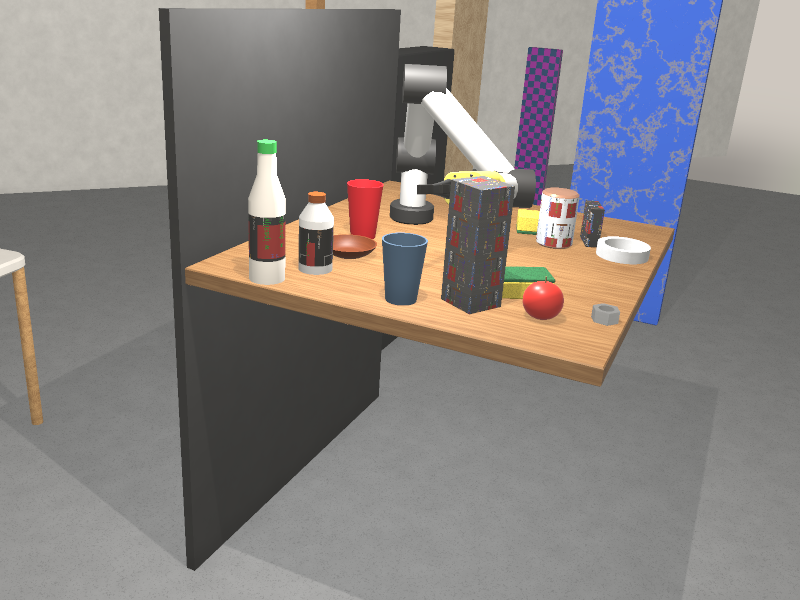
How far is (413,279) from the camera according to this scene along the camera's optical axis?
1.231m

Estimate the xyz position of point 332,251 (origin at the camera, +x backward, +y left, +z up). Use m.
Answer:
(-1.365, 0.118, 0.084)

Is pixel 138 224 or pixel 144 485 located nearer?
pixel 144 485

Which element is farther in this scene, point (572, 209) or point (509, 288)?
point (572, 209)

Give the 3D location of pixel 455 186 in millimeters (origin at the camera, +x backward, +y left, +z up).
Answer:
(-1204, -85, 174)

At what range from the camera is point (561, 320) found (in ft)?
4.039

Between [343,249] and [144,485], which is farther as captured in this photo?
[144,485]

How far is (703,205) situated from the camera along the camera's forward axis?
4720 mm

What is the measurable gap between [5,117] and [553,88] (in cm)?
270.3

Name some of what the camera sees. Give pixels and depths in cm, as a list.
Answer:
- cup [403,266]: 121.5 cm
- bottle [267,220]: 125.5 cm

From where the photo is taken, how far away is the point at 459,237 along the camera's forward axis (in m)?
1.217

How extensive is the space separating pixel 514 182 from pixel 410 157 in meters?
0.268

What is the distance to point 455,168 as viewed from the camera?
357.7cm

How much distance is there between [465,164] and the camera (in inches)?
145.33

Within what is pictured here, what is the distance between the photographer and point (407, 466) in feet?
6.448

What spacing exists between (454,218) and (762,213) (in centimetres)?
399.7

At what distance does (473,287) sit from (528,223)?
1.591ft

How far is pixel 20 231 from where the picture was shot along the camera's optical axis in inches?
137.24
